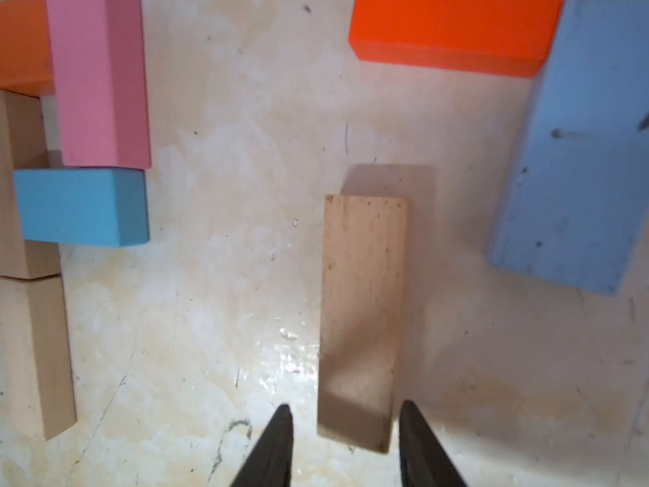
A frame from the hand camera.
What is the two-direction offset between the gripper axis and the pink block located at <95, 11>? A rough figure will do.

Left: 85 mm / up: 110 mm.

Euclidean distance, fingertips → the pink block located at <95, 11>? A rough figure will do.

153 mm.

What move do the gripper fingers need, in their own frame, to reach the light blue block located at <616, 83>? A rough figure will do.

Right: 60 mm / up: 88 mm / forward: 14 mm.

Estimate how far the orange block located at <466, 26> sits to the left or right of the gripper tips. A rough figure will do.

Right: 30 mm.

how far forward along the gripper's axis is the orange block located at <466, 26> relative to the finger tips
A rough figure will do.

29 mm.

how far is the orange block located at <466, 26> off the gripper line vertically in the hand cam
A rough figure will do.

Up: 100 mm.

